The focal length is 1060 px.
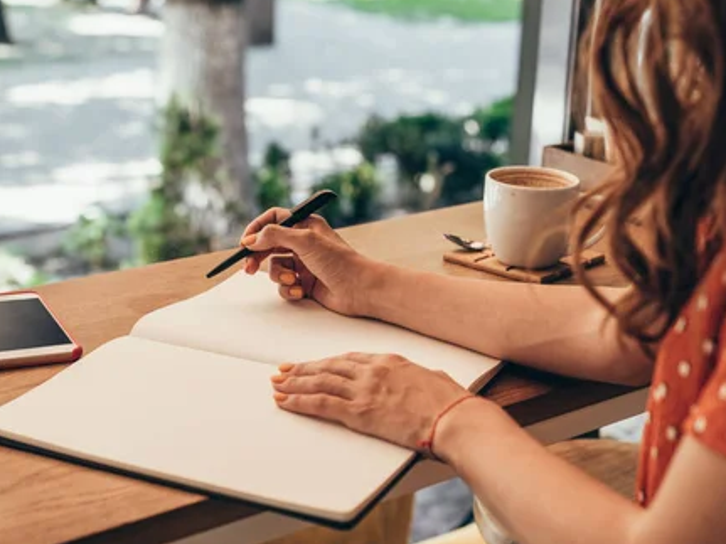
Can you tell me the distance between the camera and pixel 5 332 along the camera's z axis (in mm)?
1146

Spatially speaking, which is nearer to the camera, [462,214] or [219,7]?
[462,214]

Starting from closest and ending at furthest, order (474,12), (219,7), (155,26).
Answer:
(219,7), (155,26), (474,12)

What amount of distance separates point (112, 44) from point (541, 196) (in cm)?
444

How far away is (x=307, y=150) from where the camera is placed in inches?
186

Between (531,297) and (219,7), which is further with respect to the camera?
(219,7)

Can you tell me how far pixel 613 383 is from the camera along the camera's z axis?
1130 millimetres

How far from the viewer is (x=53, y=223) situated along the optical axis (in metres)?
3.93

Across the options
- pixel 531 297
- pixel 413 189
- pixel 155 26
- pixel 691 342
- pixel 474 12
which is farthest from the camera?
pixel 474 12

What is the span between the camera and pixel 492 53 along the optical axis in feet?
21.9

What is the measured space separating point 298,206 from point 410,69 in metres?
4.98

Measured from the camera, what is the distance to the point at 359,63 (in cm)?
622

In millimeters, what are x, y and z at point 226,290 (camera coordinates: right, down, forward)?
(-164, 22, 1269)

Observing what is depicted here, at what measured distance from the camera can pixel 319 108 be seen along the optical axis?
536cm

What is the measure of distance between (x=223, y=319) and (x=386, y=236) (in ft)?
1.34

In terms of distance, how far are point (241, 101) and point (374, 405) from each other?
2.68 m

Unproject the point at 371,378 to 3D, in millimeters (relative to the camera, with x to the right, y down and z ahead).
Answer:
(8, 98, 981)

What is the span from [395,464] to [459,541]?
3.99 ft

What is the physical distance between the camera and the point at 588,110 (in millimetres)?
2013

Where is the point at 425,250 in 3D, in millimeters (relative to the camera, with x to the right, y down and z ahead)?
(86, -30, 1473)

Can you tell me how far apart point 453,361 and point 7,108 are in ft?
13.1

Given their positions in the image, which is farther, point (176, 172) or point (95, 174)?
point (95, 174)

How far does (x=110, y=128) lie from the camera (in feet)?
15.9
